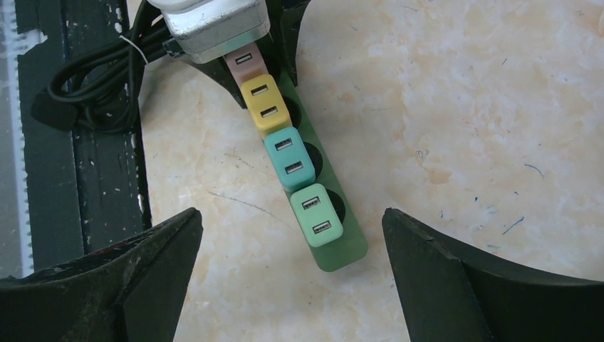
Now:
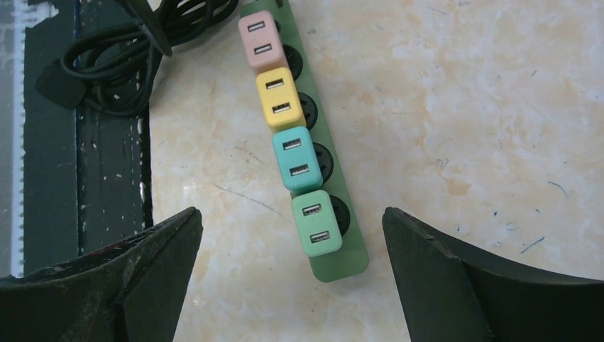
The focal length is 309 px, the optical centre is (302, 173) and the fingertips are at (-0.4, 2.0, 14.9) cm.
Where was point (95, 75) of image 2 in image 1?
[82, 98]
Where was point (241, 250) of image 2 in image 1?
[238, 251]
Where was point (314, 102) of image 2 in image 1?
[297, 105]
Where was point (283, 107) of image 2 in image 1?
[270, 111]
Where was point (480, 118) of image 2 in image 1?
[456, 108]
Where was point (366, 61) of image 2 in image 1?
[343, 62]
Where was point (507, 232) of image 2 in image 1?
[488, 215]
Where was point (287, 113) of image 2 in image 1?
[275, 116]
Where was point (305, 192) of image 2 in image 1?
[301, 187]
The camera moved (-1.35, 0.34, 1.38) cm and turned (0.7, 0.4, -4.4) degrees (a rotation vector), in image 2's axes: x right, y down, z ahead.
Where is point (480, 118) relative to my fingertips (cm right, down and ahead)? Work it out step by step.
Match in image 1: (456, 108)
Lens distortion: small
With the camera's turn undone = (456, 108) rotated by (-0.7, -0.4, 4.4) degrees = (457, 124)
Parallax in x = 457 - 480 = -23 px
Pixels from centre = 457 - 302 = 155 px
Depth = (focal length * move right - pixels from centre * move ahead) / parallax = (309 * (-1.35) - 155 * 1.38) / (-23) = (-417.15 - 213.9) / (-23) = -631.05 / (-23) = 27.4 cm
Right of the camera ≈ 16.0 cm
Down from the camera ≈ -4.9 cm
Offset = (right, down, depth) - fingertips = (16.0, -4.9, 27.4) - (-0.4, 2.0, 14.9) = (16.4, -6.9, 12.5) cm
If I closed now, would that point be between the fingertips? no
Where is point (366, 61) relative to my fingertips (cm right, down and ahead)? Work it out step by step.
Match in image 1: (343, 62)
Lens distortion: small
With the camera's turn undone = (343, 62) rotated by (-0.7, -0.4, 4.4) degrees = (349, 70)
Parallax in x = 349 - 366 = -17 px
Pixels from centre = 349 - 302 = 47 px
Depth = (focal length * move right - pixels from centre * move ahead) / parallax = (309 * (-1.35) - 47 * 1.38) / (-17) = (-417.15 - 64.86) / (-17) = -482.01 / (-17) = 28.4 cm
Right of the camera = (x - centre x) * depth / focal length = (366 - 302) * 28.4 / 309 = 5.9 cm
Down from the camera = (y - centre y) * depth / focal length = (61 - 173) * 28.4 / 309 = -10.3 cm
Offset = (right, down, depth) - fingertips = (5.9, -10.3, 28.4) - (-0.4, 2.0, 14.9) = (6.3, -12.3, 13.5) cm
If I closed now, would that point be between the fingertips? no
